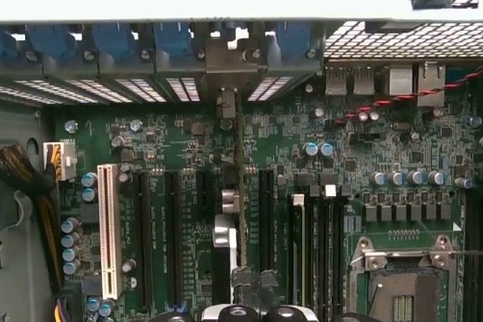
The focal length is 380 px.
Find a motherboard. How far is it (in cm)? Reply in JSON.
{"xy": [343, 212], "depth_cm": 25.2}
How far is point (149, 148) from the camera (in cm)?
24.8
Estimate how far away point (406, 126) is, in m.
0.252
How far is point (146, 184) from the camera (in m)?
0.246
